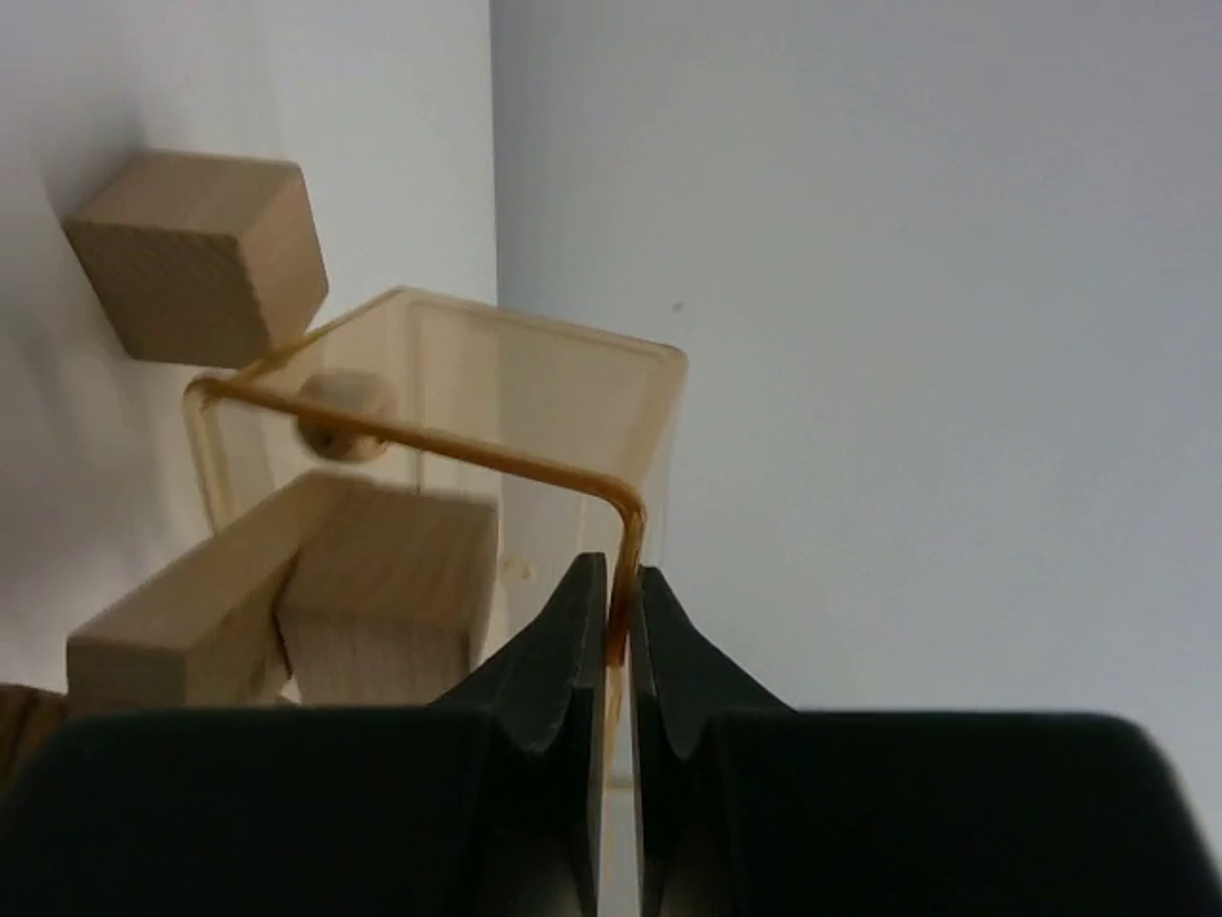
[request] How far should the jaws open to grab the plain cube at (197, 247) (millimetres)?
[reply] 42 millimetres.
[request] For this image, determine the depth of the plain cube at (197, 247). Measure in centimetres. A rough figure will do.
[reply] 13 centimetres.
